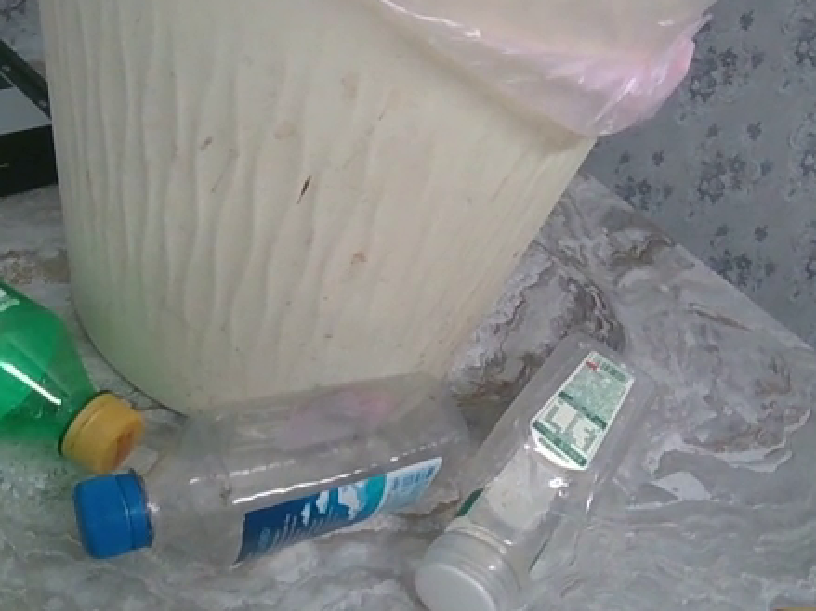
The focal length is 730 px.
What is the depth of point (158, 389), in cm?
34.2
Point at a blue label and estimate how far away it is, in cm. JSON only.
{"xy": [316, 513], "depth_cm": 29.0}
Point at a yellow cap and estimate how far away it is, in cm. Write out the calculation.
Position in the image: (103, 433)
Edges: (83, 467), (123, 402)
Apparent size = sqrt((123 - 83)**2 + (467 - 402)**2) = 76 px
Real size ~ 3.0 cm
Distance from the camera = focal length * real size / apparent size = 730 * 3.0 / 76 = 28.8 cm
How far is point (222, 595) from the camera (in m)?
0.298
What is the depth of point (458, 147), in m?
0.229
